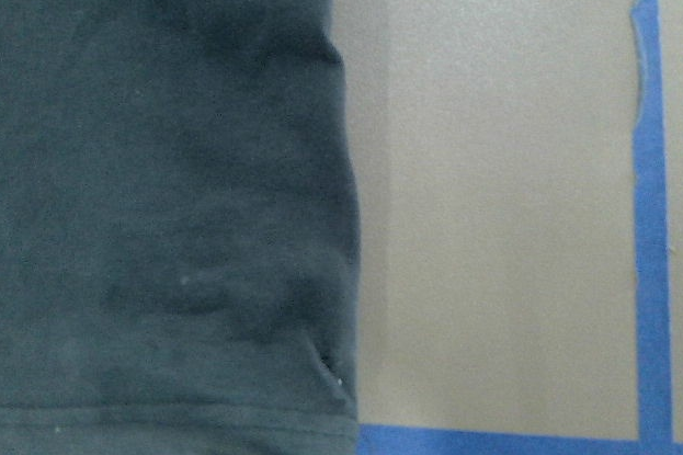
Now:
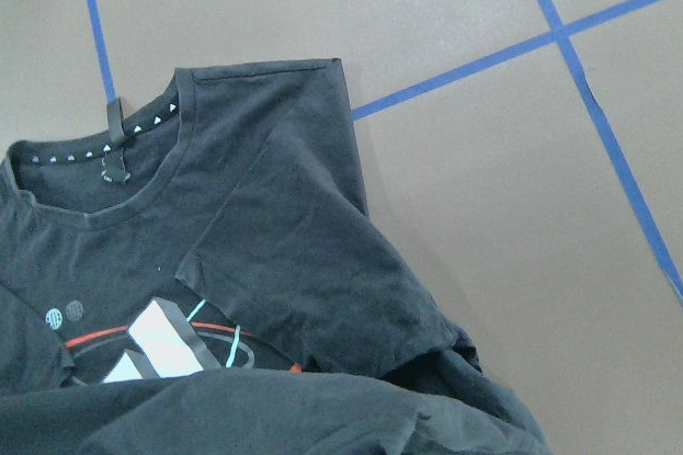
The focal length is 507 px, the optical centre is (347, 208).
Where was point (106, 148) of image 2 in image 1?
out of view
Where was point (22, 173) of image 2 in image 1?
out of view
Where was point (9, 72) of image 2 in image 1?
out of view
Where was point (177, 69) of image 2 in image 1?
out of view
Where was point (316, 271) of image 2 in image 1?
out of view
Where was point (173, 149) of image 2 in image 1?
out of view
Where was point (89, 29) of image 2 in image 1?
out of view
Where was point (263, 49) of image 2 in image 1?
out of view
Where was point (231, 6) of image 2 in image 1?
out of view
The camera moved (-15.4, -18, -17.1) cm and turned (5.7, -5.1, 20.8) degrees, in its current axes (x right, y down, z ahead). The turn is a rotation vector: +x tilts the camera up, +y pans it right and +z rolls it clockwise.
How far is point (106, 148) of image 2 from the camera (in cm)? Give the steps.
Same point in image 1: out of view, so can't triangulate
Depth: about 47.7 cm
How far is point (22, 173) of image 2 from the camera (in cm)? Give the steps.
Same point in image 1: out of view, so can't triangulate
Depth: about 49.0 cm
